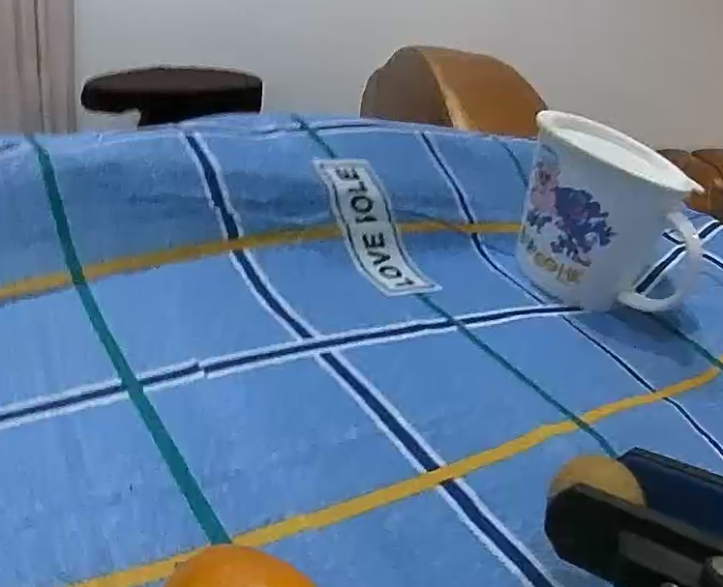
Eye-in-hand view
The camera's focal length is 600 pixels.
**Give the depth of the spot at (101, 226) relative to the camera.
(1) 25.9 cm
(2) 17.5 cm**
1

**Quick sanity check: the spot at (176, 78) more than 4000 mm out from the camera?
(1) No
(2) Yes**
1

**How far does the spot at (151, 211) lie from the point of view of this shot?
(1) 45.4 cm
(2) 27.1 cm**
2

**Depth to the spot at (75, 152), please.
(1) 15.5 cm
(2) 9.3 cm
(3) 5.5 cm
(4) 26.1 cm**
4

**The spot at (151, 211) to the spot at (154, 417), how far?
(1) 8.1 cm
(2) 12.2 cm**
2

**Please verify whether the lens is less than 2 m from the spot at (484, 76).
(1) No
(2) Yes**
2

